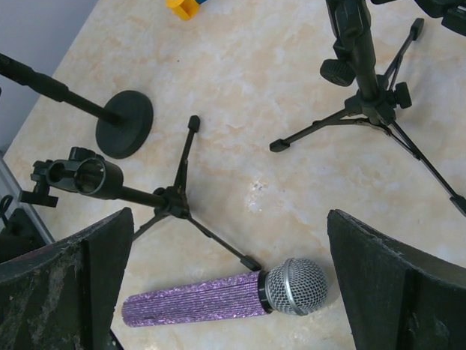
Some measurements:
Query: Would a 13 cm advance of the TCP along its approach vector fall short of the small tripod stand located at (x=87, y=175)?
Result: no
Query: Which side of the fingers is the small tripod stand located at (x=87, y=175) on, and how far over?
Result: left by 11 cm
